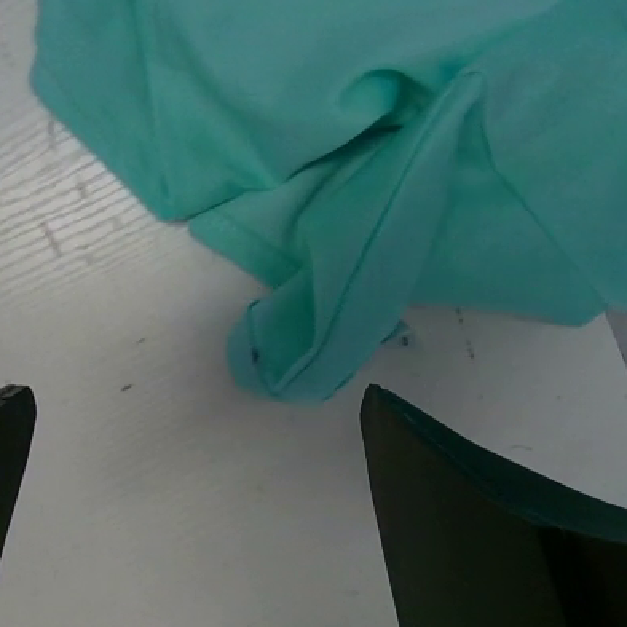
How far from the tips of my gripper is the teal cloth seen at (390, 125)? 125 millimetres
